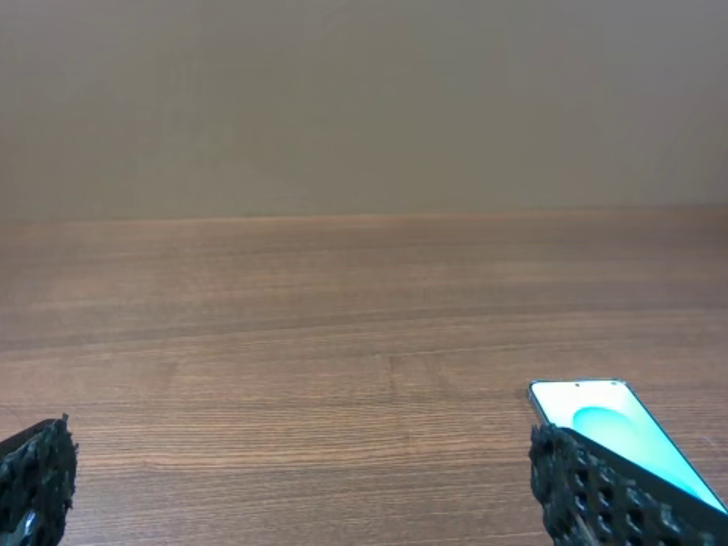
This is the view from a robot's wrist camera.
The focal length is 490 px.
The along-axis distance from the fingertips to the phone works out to 18.6 cm.
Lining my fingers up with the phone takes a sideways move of 18.9 cm right.
